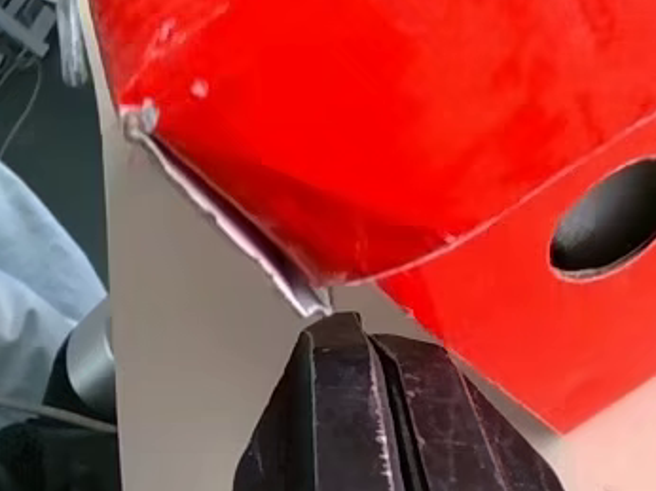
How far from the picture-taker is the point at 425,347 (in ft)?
0.274

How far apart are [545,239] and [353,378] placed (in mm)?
32

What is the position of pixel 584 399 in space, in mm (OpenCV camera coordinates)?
(44, 26, 126)

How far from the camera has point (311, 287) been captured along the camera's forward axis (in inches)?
3.24

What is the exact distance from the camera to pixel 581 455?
0.127m

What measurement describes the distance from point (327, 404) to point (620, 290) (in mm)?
57

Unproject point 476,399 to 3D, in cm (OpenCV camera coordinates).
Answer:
(1.5, 1.5, 7.5)

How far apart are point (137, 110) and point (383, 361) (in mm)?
36

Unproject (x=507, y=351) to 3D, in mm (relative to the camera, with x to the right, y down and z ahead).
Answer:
(26, 15, 107)

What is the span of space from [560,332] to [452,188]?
0.040 m

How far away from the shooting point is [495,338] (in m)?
0.103

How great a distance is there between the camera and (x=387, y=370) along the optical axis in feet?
0.262

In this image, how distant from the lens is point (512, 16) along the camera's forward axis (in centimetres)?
7.5

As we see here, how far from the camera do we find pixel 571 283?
101 millimetres

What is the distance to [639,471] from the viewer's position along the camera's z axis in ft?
0.395

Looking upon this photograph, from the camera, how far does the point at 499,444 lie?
0.226 ft
